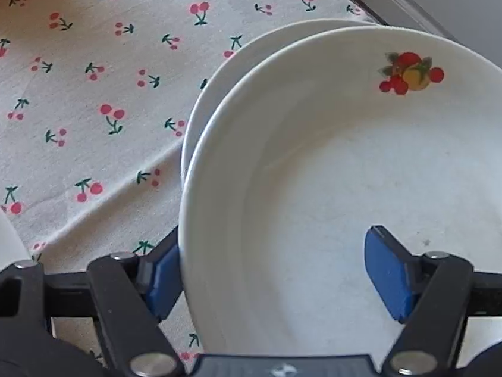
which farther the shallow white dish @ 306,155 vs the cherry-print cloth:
the cherry-print cloth
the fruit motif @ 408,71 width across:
1.6 centimeters
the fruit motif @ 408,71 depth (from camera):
18.4 centimeters
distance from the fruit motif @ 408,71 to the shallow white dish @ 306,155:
5.9 centimeters
